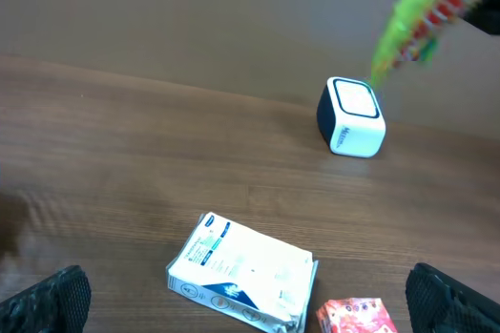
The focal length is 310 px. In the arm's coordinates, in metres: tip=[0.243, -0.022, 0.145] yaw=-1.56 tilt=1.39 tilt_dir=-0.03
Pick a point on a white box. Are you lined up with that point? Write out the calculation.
White box: pixel (243, 273)
Going straight down, the gripper lands: below the picture
Gap right in the picture ≈ 0.026 m
Gap up in the picture ≈ 0.100 m
Picture right, in the arm's axes = (cos(yaw), sin(yaw)) = (cos(-1.56), sin(-1.56)) = (0.011, -1.000)
Picture up, in the arm's axes = (-sin(yaw), cos(yaw)) = (1.000, 0.011)
Move = gap right · picture right + gap up · picture up = 0.026 · (0.011, -1.000) + 0.100 · (1.000, 0.011) = (0.100, -0.025) m
New position = tip + move = (0.243, -0.022) + (0.100, -0.025) = (0.343, -0.047) m
Distance to move = √(0.100² + (-0.025)²) = 0.103 m
Lined up (within 0.02 m)? 0.103 ≥ 0.02, so no
